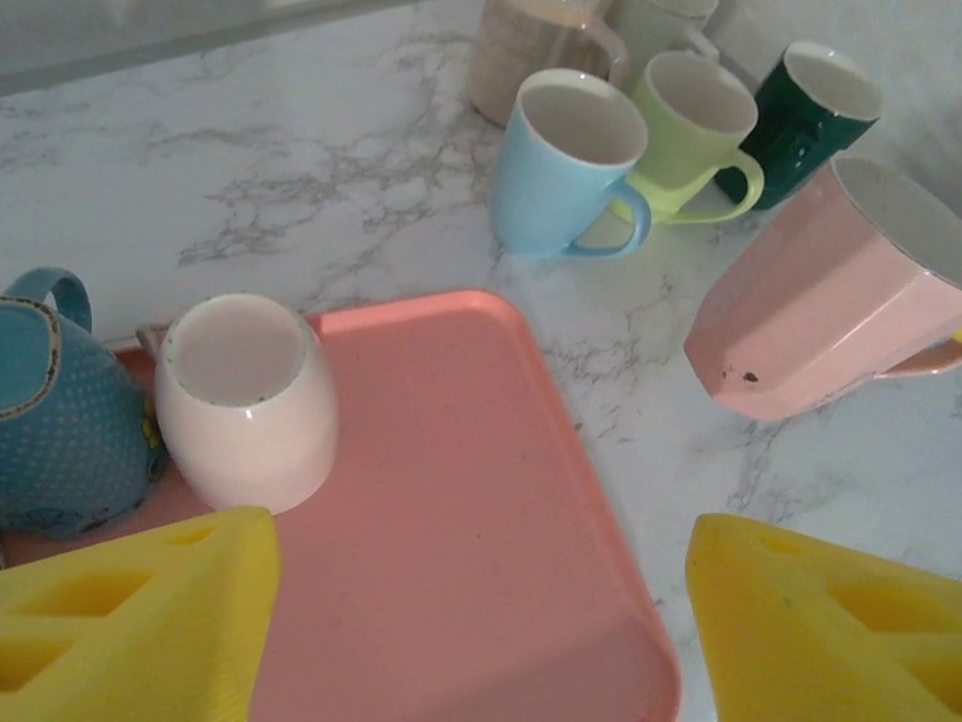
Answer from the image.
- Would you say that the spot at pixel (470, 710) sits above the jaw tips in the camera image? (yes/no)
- No.
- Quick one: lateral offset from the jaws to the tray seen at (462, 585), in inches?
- 0.5 in left.
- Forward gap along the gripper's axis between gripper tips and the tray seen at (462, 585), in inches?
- The tray seen at (462, 585) is 5.4 in ahead.
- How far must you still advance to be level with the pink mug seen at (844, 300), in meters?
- 0.143 m ahead.
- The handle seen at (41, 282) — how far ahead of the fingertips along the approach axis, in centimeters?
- Still 16.2 cm.
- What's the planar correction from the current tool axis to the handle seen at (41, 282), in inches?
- In the gripper frame, pointing the fingers straight at the handle seen at (41, 282) calls for a shift of 7.6 in left and 0.9 in down.
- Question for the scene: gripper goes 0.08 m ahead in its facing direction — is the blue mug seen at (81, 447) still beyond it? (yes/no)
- Yes
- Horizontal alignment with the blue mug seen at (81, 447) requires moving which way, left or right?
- Hmm, left.
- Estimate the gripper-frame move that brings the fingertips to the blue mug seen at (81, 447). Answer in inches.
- It's 6.0 in left, 2.5 in down and 4.1 in forward in the gripper's frame.
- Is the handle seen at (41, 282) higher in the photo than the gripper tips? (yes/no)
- Yes.
